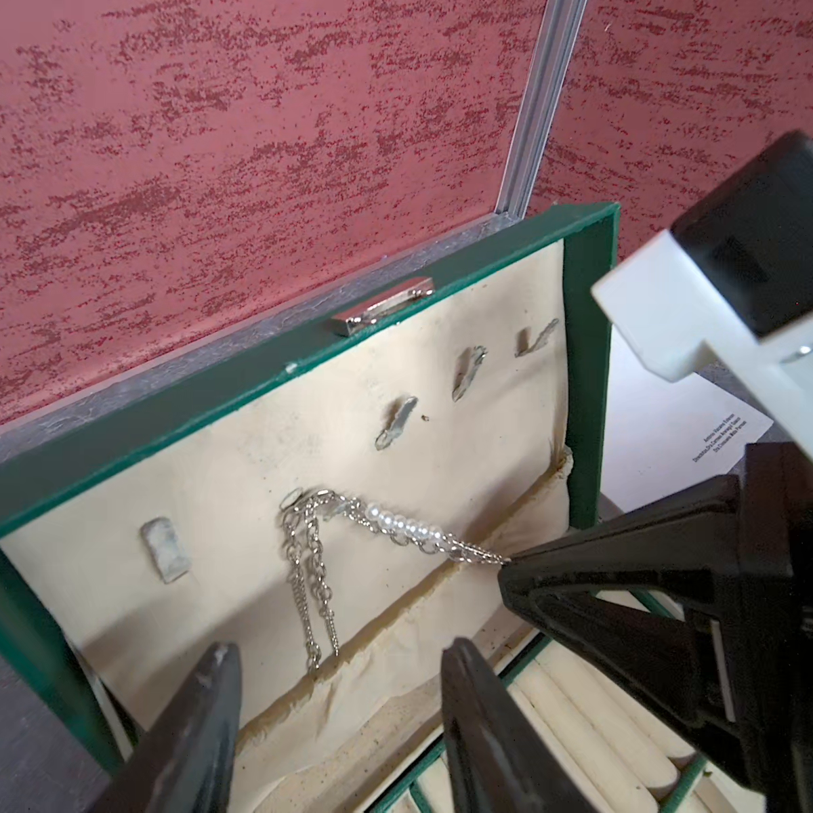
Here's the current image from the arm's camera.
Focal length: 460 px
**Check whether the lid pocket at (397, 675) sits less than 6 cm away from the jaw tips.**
Nope

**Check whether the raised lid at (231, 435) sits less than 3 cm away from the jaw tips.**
Nope

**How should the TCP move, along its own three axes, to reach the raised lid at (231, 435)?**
3.1 cm left, 2.1 cm up and 5.1 cm forward

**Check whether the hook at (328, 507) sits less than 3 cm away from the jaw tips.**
Nope

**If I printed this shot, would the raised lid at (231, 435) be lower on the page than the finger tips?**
Nope

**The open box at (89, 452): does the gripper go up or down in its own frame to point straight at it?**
Up

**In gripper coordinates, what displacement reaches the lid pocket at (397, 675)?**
2.4 cm right, 9.2 cm down and 5.9 cm forward

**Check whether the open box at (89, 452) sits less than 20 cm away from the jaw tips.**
Yep

